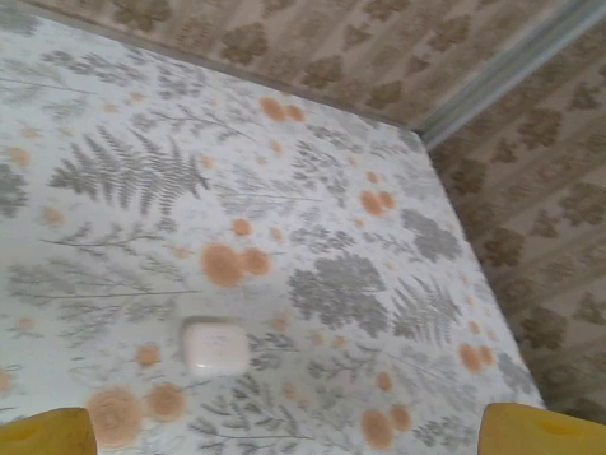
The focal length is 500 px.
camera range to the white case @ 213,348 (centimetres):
39
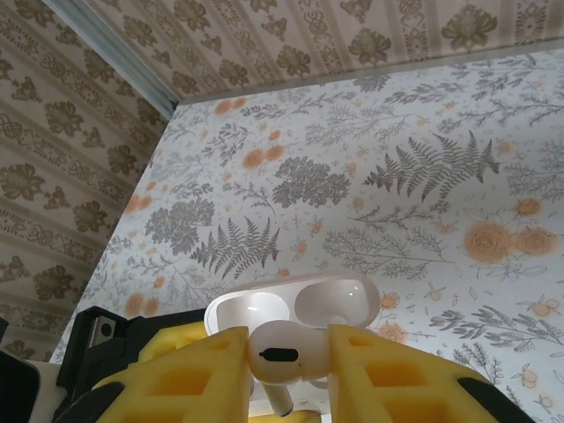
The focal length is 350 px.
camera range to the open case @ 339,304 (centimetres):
12
